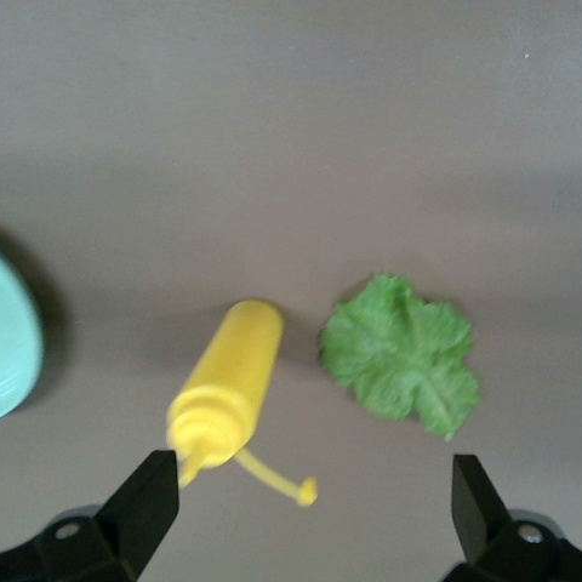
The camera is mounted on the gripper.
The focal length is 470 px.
**Which of the bottle near x=216, y=409 or the leaf would come nearer the other if slid rightward in the camera's view?**
The bottle

**For the leaf to have a larger x coordinate than the bottle near x=216, y=409, which way must the x-axis increase across the image: left or right?**
Right

**To push the mint-green plate near x=0, y=327 aside, should the gripper travel along the left or right part of the frame?**
Left

**Suppose a depth sensor's output is colored so far things are bright and near things are dark. Which of the leaf or the bottle near x=216, y=409 shows up brighter?**
The leaf

